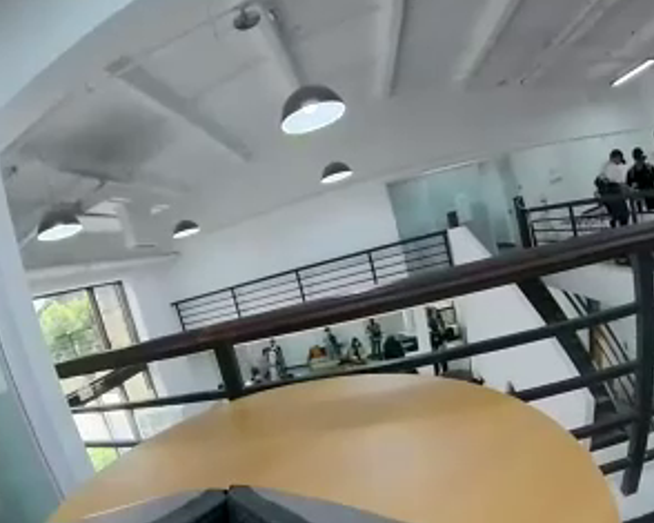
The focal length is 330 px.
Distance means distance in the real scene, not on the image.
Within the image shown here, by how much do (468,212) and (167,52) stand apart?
590.9 centimetres

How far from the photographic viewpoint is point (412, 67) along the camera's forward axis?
17.753ft

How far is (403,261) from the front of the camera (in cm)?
666.6

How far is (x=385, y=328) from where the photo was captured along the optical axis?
23.144 ft

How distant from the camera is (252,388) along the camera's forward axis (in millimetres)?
1065

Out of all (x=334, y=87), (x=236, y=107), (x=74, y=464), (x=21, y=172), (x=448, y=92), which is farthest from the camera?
(x=448, y=92)

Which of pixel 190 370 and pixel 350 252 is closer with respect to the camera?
pixel 190 370

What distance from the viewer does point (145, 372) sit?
5.570 meters

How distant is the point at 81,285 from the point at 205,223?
9.107 ft

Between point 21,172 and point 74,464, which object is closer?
point 74,464

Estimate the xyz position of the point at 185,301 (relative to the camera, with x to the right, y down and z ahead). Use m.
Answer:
(-2.916, 0.797, 6.526)

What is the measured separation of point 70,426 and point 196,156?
17.069 feet

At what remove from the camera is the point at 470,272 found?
38.55 inches

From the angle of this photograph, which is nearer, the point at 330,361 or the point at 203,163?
the point at 203,163

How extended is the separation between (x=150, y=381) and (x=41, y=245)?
10.995ft

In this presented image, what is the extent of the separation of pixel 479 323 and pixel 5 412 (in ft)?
18.609

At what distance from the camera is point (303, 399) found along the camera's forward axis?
903 millimetres

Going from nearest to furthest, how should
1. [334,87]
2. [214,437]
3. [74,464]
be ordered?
[214,437] < [74,464] < [334,87]

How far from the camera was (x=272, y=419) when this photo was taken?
0.807m

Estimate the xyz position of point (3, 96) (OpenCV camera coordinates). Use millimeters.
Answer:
(-1365, -824, 1012)

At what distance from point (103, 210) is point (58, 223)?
113.1 centimetres

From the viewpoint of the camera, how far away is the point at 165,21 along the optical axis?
3.768 ft

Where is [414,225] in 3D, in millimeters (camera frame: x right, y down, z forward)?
(1726, -706, 6821)
